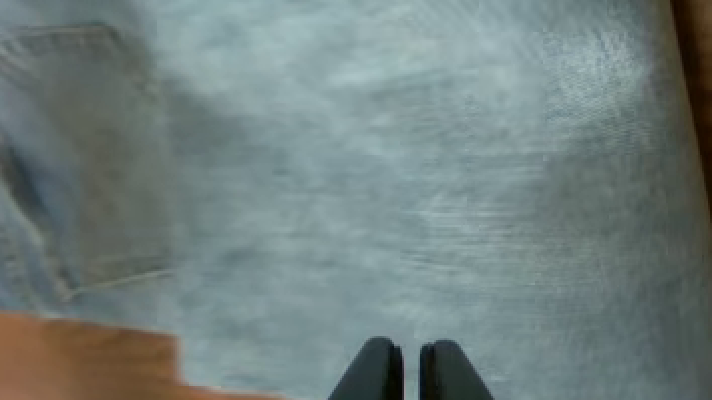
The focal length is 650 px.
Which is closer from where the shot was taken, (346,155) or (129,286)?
(346,155)

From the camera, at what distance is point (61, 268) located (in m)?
0.376

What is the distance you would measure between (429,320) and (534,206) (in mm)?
58

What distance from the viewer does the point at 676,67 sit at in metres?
0.138

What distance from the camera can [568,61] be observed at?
142 mm

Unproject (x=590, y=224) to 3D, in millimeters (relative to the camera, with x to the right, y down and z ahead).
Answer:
(58, 6, 158)

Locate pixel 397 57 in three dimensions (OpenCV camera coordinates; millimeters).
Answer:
(11, -37, 168)

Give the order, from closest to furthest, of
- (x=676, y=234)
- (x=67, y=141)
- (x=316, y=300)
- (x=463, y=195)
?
1. (x=676, y=234)
2. (x=463, y=195)
3. (x=316, y=300)
4. (x=67, y=141)

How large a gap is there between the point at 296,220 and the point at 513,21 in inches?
4.22

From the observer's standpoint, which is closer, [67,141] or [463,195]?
[463,195]

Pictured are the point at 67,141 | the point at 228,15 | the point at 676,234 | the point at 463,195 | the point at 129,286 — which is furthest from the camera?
the point at 129,286

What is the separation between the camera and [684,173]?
14.6 centimetres

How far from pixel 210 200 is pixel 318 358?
0.071 metres

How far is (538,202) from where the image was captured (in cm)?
16.3

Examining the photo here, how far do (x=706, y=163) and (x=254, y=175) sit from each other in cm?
13.9

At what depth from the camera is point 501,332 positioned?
0.187 m

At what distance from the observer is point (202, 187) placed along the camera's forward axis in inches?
9.58

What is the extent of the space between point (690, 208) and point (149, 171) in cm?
21.7

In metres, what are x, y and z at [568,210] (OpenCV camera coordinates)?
(0.053, 0.002, 0.159)

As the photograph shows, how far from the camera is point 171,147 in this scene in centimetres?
24.2

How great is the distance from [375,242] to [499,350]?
0.162 ft

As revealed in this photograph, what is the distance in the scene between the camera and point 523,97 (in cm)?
15.2

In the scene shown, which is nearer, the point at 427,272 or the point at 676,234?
the point at 676,234
